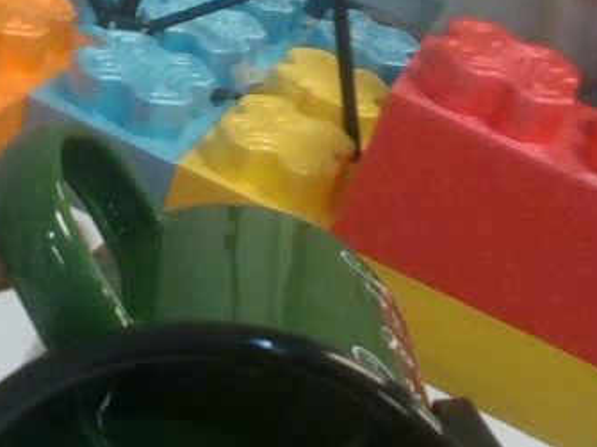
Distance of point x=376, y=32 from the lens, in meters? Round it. 1.31
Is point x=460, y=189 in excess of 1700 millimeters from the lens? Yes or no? No
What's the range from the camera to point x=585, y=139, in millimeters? 938
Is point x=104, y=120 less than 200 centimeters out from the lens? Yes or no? Yes
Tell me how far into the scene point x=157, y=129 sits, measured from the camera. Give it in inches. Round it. 39
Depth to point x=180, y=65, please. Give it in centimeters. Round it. 105
